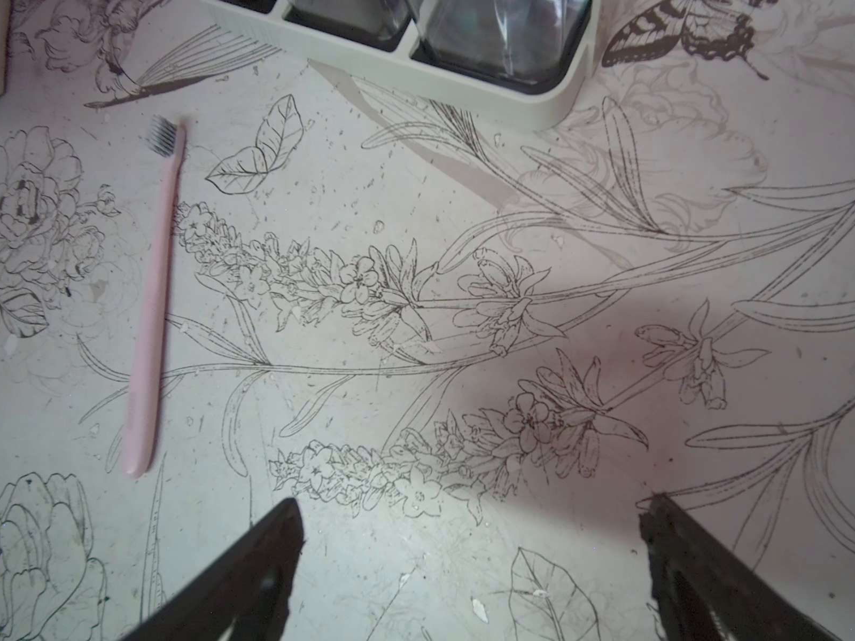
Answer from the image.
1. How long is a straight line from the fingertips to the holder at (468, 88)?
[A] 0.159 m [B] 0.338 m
[A] 0.159 m
